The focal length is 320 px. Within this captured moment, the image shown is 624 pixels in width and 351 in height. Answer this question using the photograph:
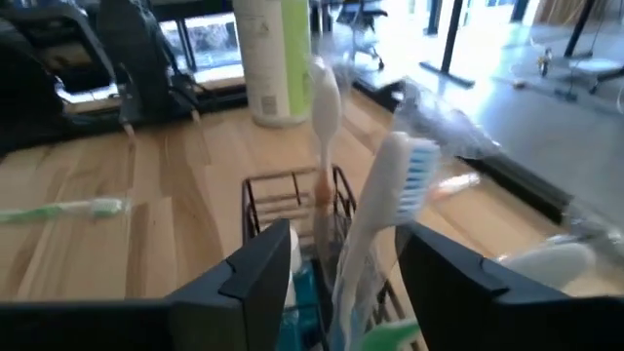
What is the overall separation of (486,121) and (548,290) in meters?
2.453

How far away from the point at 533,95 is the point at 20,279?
3.082 meters

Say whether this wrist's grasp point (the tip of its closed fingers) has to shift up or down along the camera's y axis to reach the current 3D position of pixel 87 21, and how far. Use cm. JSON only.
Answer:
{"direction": "up", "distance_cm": 11.2}

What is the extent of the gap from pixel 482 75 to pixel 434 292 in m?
3.338

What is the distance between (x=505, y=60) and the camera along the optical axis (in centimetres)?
319.2

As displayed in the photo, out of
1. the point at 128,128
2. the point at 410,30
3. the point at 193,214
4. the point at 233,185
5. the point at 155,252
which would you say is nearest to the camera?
the point at 155,252

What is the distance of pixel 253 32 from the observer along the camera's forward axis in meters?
0.433

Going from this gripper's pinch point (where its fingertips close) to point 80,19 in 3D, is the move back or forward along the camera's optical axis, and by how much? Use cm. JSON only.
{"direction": "forward", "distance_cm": 7.3}

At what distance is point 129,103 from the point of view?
54.5 cm

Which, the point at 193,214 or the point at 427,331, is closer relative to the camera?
the point at 427,331

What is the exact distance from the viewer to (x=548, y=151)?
6.103ft

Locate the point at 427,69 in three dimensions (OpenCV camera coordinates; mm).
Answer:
(1063, -1036, 3091)

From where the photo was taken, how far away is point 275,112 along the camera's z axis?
496 mm

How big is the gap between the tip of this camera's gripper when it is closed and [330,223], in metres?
0.094

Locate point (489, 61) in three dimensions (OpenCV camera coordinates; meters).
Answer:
(1.736, -1.153, 3.189)

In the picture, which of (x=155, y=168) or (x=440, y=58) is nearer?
(x=155, y=168)

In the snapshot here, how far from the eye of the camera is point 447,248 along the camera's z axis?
0.080 meters

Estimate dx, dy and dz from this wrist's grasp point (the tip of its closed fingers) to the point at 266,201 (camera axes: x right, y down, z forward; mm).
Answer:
(-71, 12, 256)

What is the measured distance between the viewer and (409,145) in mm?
86

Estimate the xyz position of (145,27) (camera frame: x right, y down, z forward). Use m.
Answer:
(-0.252, -0.214, 0.455)

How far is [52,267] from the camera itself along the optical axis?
11.66 inches

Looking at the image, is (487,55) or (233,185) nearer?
(233,185)

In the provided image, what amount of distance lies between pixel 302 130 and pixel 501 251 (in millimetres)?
324

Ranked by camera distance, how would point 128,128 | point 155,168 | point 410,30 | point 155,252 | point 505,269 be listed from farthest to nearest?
1. point 410,30
2. point 128,128
3. point 155,168
4. point 155,252
5. point 505,269

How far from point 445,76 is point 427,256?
3213 millimetres

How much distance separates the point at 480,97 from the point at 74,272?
2.798 meters

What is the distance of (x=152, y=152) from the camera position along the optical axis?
0.463 meters
